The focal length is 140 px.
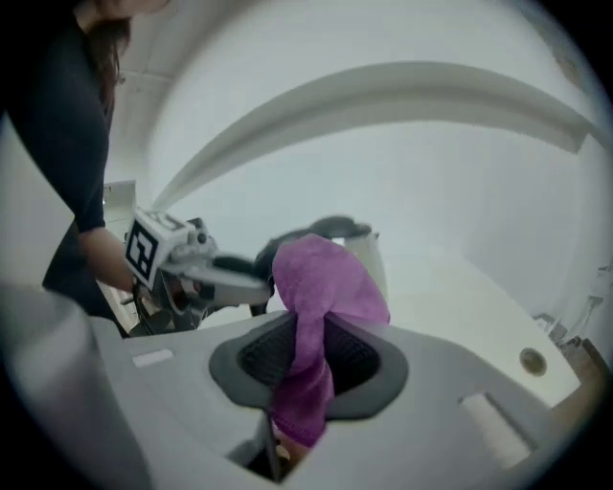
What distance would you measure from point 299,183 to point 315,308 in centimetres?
63.3

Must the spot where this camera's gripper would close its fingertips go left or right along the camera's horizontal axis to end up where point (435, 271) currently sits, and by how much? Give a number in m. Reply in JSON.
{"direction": "right", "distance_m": 0.455}

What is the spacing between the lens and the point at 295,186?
65.0 centimetres

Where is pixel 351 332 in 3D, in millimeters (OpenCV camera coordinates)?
(22, 50, 71)

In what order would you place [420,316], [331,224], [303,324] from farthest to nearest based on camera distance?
[420,316] > [331,224] > [303,324]

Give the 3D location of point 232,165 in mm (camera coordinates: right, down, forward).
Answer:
(-497, -491, 783)

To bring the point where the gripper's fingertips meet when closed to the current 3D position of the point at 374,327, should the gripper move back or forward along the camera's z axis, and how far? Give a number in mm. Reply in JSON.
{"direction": "back", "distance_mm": 35}

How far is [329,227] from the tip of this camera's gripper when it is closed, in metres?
0.100

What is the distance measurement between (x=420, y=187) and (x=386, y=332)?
0.584m

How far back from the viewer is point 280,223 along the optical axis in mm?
754

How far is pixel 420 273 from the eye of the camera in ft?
1.429

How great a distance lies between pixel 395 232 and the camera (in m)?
0.541

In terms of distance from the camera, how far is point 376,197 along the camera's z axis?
0.524 meters

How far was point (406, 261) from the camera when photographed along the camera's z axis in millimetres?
554

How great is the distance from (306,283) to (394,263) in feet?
1.954

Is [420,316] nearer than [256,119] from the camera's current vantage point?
Yes

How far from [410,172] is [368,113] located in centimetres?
28.0

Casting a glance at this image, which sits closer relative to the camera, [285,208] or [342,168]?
[342,168]

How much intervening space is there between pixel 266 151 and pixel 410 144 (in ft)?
2.134

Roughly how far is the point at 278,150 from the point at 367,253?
689 millimetres

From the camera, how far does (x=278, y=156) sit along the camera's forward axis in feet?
2.092

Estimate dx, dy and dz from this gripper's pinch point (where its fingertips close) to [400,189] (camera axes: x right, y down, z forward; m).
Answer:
(0.347, -0.256, 0.369)

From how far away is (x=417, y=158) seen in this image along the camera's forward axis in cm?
41.2

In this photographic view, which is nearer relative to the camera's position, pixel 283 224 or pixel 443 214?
pixel 443 214

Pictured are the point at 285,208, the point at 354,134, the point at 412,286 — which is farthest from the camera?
the point at 285,208

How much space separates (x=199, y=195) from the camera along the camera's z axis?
102.7cm

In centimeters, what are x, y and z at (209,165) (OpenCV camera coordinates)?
(-76.1, -58.1, 87.3)
